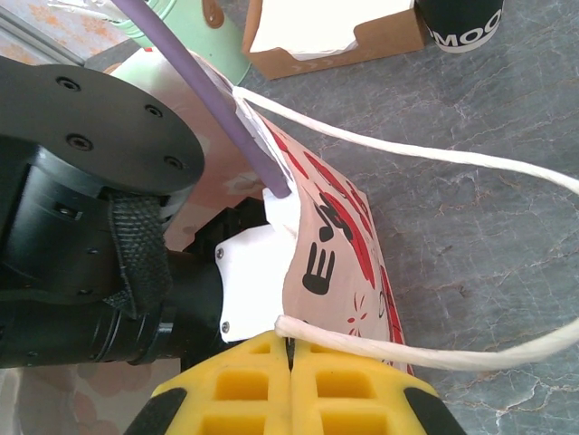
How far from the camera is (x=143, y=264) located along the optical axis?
0.383 feet

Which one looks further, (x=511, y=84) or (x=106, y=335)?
(x=511, y=84)

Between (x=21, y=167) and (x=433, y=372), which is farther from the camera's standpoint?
(x=433, y=372)

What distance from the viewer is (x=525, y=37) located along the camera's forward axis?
1.067 ft

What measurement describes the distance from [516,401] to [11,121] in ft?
1.09

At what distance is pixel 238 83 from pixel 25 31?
1.873 feet

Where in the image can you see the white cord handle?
(407, 149)

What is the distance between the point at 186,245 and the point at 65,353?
4.35 inches

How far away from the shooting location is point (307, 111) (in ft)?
1.41

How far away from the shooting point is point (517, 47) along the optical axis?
1.071ft

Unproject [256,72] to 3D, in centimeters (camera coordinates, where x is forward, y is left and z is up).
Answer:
(49.3, 5.1, 19.8)

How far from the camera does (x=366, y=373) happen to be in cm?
6.9

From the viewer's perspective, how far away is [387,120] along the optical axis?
0.37 metres

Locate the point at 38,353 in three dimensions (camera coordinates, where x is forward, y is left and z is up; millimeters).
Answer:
(130, 94, -52)

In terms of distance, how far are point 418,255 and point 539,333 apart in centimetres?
10.6

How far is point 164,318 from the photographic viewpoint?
0.16 metres

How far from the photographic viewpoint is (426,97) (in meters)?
0.36
